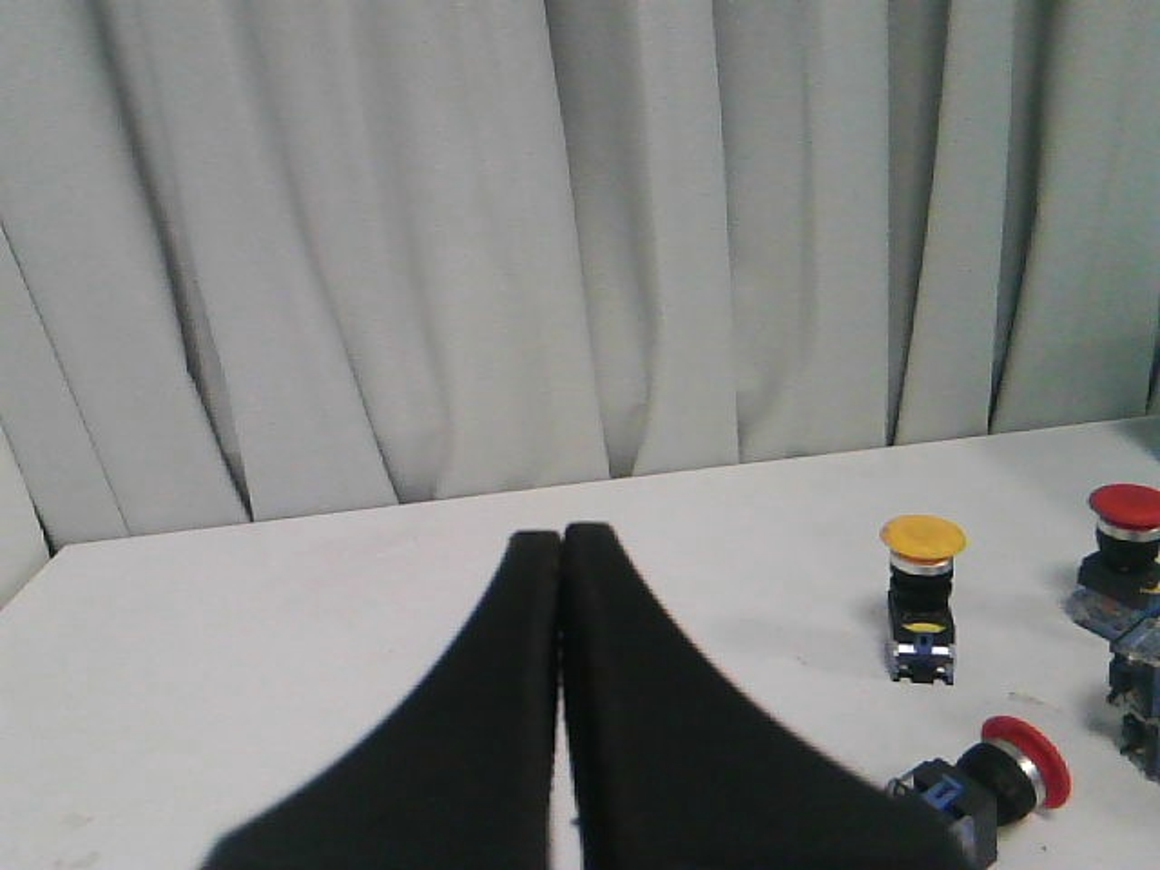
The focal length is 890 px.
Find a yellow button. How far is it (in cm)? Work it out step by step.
Pixel: (923, 537)
Opposite edges: (883, 540), (968, 540)
Apparent span = 968 - 883 = 85 px
Physical span ≈ 3.9 cm
Distance from the camera = focal length * physical span / apparent span = 890 * 3.9 / 85 = 40.8 cm
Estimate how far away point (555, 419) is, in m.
0.658
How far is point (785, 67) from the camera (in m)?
0.585
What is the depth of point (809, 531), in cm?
60.5
